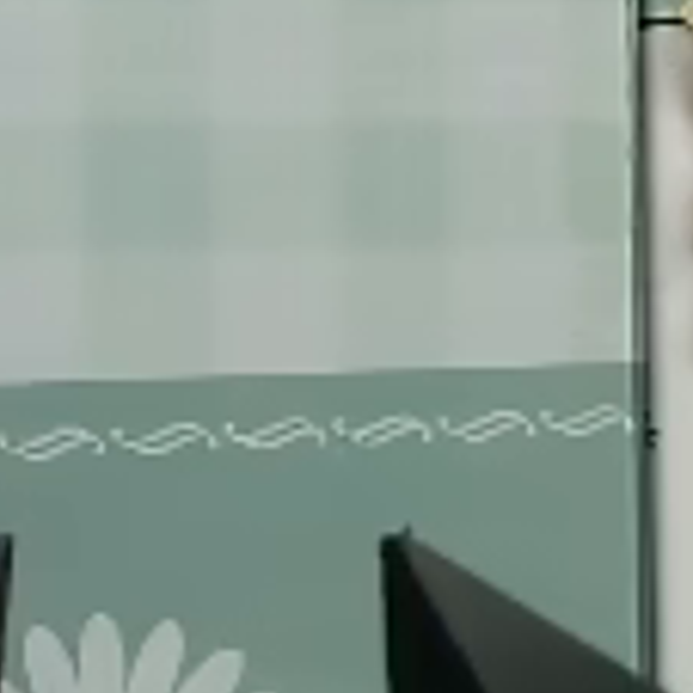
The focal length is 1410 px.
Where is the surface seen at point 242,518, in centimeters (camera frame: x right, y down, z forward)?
(-3.4, 5.5, 45.2)

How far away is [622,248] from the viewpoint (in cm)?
49.2

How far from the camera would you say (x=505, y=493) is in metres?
0.48

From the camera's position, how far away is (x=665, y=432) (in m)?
0.50

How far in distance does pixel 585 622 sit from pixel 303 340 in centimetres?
14.0

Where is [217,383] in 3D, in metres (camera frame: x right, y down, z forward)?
(-0.041, 0.012, 0.447)

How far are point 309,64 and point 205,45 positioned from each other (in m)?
0.04

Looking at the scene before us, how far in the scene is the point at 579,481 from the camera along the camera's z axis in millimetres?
491

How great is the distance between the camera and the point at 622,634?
499 millimetres

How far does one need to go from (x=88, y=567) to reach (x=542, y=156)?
20.2 centimetres

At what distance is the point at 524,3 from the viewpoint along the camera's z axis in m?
0.47

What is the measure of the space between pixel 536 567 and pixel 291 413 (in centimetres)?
10.2

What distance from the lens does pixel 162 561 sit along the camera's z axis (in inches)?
17.50

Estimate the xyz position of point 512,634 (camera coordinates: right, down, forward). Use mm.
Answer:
(18, 32, 162)

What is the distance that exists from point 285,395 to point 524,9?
152mm

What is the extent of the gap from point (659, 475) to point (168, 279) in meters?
0.19

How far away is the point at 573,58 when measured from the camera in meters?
0.48

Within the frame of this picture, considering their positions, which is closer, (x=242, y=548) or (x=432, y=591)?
(x=432, y=591)

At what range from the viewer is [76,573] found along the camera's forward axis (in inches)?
17.15
